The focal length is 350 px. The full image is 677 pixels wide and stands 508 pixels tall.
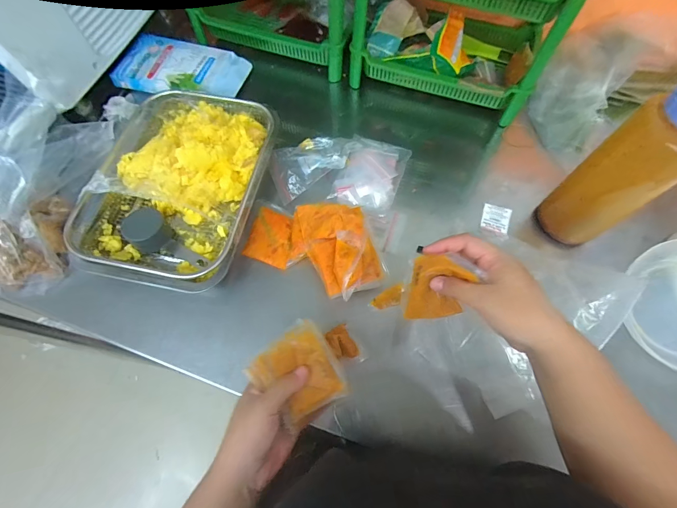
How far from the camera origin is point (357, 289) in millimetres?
430

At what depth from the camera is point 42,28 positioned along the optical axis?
1.546ft

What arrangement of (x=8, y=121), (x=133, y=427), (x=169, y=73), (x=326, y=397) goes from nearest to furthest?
(x=326, y=397), (x=8, y=121), (x=169, y=73), (x=133, y=427)

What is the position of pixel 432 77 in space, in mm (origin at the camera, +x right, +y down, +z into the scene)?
(154, -290, 567)

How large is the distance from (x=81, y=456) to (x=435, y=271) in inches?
59.72

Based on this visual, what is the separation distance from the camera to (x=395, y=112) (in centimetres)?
67.1

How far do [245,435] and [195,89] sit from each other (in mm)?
546

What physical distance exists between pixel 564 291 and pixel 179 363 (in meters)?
0.459

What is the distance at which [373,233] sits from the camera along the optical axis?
0.499 metres

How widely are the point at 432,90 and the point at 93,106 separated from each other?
59.3 centimetres

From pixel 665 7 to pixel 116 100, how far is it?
2.855ft

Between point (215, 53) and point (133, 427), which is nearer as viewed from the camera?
point (215, 53)

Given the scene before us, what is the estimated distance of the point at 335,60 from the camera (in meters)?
0.597

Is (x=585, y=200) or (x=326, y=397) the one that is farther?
(x=585, y=200)

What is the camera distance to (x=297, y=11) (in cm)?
66.6

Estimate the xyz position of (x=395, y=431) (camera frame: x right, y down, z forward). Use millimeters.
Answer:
(68, 212, 413)

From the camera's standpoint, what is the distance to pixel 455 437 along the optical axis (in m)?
0.403

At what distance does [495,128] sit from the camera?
1.994 feet

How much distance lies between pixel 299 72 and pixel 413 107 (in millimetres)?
224

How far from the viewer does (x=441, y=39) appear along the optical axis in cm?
52.2

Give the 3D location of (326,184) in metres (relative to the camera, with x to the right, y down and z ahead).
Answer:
(-0.019, -0.110, 0.551)

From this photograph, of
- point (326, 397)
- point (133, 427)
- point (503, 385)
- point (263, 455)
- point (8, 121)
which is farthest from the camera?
point (133, 427)
